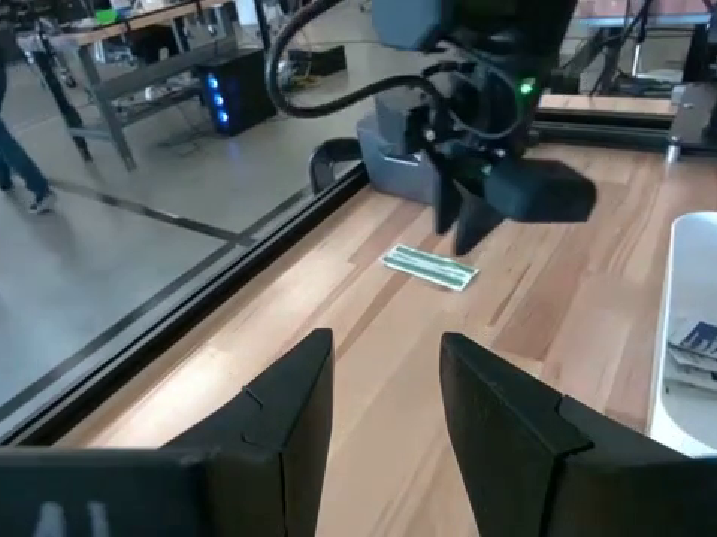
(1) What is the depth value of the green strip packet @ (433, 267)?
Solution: Depth: 0.45 m.
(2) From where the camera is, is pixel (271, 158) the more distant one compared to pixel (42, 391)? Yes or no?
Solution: yes
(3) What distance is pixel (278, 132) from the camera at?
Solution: Approximately 3.49 m.
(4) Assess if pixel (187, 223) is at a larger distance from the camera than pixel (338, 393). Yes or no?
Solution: yes
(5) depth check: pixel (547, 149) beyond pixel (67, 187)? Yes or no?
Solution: no
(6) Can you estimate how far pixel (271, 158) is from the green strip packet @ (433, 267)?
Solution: About 2.83 m, straight-line.
